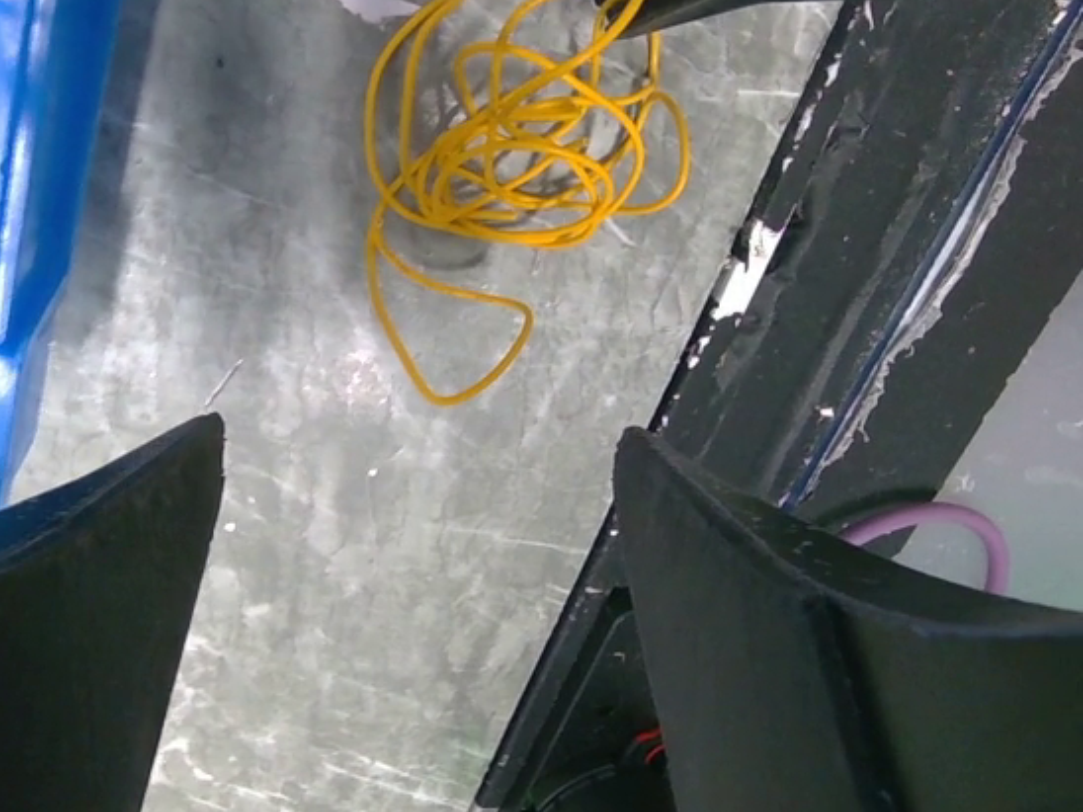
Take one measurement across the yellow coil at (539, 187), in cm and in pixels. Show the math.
Actual size ≈ 8.1 cm
Edge pixels: (383, 200), (688, 176)
Size in the image = √((688 - 383)² + (200 - 176)²) = 306 px
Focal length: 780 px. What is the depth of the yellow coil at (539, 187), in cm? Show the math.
Distance from the camera = focal length · actual size / size in the image = 780 · 8.1 / 306 = 20.6 cm
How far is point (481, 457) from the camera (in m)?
0.23
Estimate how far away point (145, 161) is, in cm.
17.6
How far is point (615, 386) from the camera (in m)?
0.23
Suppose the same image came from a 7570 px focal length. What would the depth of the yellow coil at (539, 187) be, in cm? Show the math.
Distance from the camera = focal length · actual size / size in the image = 7570 · 8.1 / 306 = 200.4 cm
